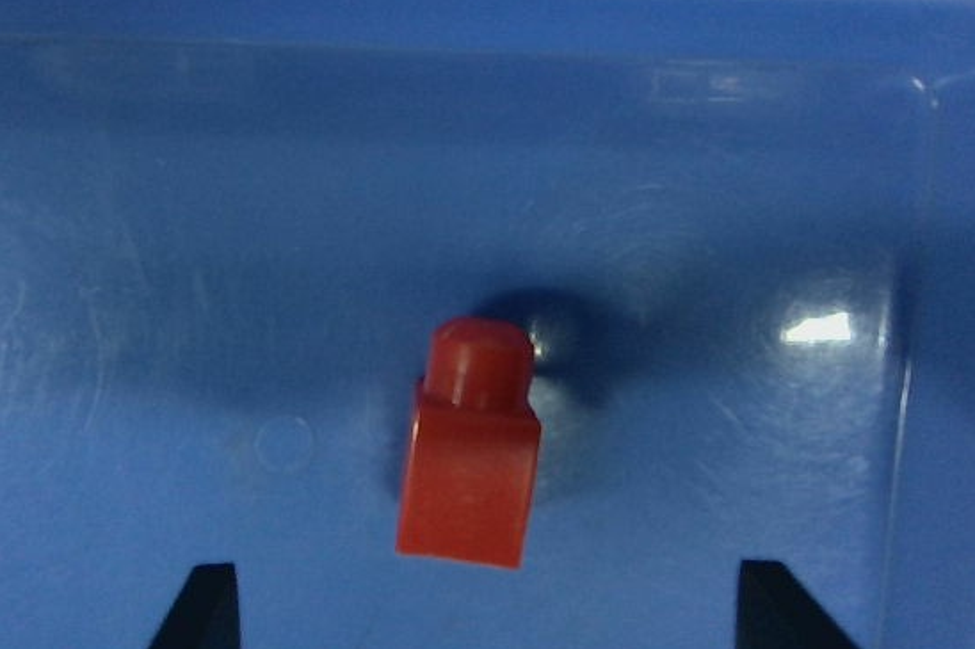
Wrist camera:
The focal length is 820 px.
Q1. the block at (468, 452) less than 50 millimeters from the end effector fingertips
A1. yep

